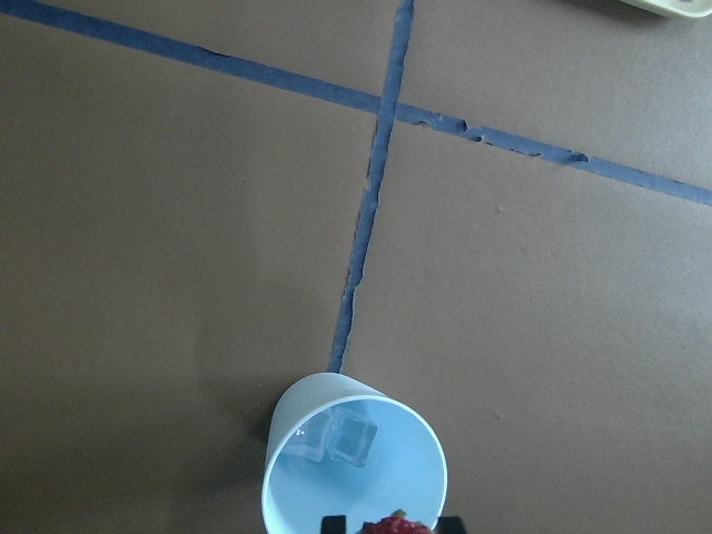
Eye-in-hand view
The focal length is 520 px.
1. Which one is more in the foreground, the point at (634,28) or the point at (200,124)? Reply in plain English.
The closer one is the point at (200,124).
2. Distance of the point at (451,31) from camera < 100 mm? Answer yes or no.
No.
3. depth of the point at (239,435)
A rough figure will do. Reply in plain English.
280 mm, roughly.
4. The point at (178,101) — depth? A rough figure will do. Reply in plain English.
It's roughly 263 mm from the lens.
